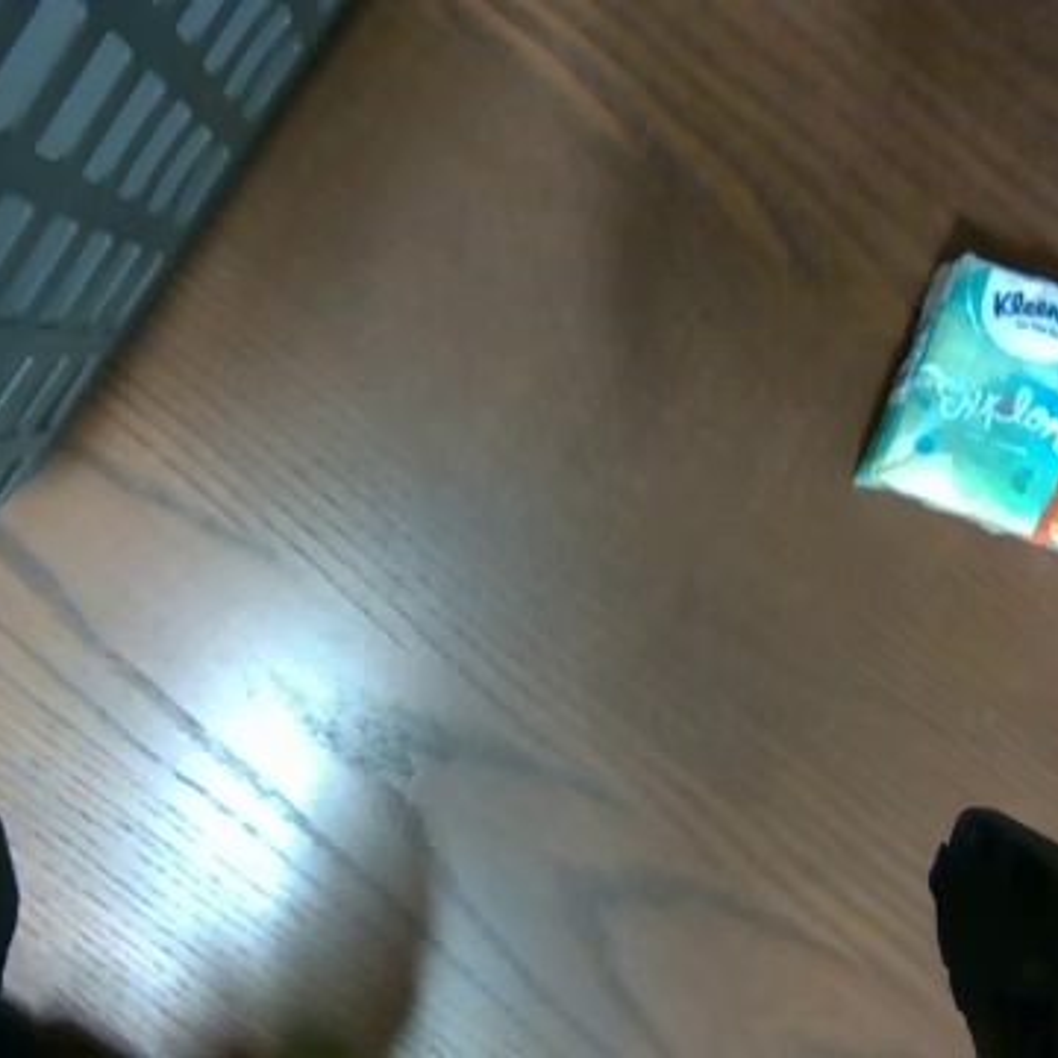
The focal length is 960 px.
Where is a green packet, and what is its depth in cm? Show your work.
Location: (1018, 339)
Endpoints: (950, 509), (1036, 278)
Apparent span = √((1036 - 950)² + (509 - 278)²) = 246 px
Real span ≈ 7.3 cm
Depth = focal length × real span / apparent span = 960 × 7.3 / 246 = 28.5 cm
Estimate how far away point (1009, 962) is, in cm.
8.3
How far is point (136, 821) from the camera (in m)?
0.345
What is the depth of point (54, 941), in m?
0.351
